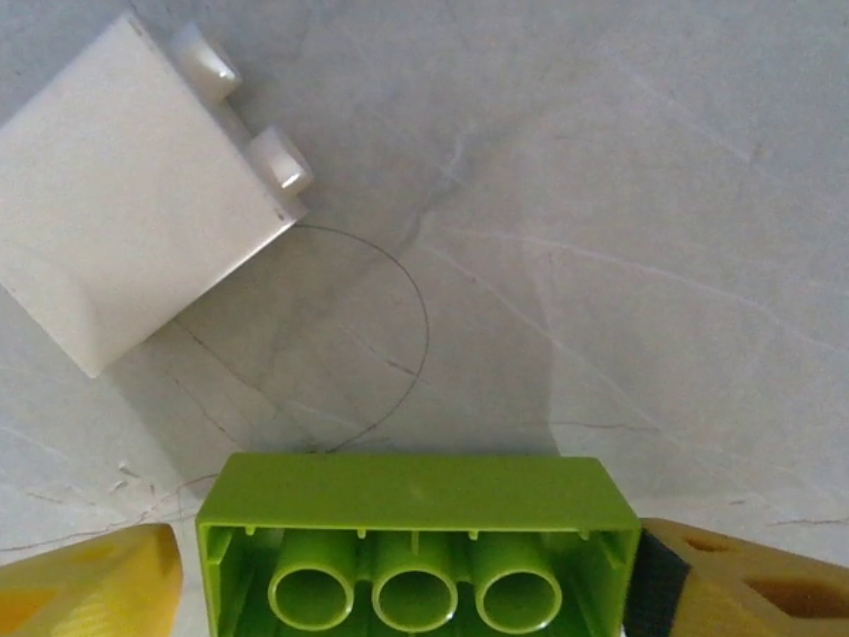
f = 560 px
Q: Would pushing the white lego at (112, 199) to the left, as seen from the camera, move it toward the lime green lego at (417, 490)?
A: no
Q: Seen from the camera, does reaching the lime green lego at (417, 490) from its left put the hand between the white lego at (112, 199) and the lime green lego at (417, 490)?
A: yes
